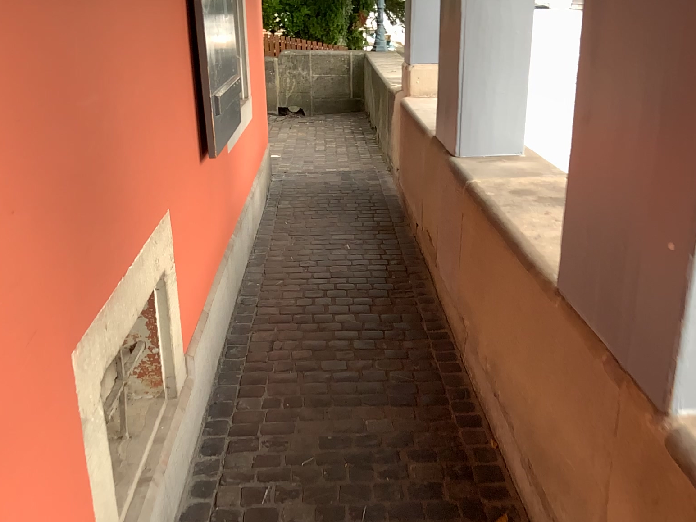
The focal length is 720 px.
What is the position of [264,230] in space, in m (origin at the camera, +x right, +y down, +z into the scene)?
(-0.53, -0.19, 4.61)

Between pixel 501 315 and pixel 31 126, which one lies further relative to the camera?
pixel 501 315

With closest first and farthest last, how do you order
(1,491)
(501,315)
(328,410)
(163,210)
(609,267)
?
1. (1,491)
2. (609,267)
3. (163,210)
4. (501,315)
5. (328,410)

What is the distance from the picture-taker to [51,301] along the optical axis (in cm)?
120

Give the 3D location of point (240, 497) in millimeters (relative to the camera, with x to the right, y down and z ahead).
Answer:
(-317, 701, 2122)

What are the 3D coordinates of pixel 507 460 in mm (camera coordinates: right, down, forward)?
(500, 625, 2238)

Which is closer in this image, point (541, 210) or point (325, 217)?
point (541, 210)

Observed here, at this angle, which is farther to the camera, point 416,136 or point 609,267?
point 416,136

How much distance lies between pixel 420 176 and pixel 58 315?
3.12 m

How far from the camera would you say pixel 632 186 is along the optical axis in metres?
1.30

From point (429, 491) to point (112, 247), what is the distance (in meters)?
1.19

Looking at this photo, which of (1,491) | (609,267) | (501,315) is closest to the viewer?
(1,491)

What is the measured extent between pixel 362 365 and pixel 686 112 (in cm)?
193

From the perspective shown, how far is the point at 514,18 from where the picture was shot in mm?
3058

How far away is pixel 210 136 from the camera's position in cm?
300

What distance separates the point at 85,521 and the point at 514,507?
1.23m

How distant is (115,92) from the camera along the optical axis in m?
1.62

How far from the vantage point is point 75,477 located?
1300 millimetres

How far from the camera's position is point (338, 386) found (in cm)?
273

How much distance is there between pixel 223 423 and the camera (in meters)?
2.49

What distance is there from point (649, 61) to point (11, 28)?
102cm

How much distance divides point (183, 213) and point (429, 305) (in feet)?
4.80

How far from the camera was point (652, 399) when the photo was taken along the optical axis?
4.13 feet
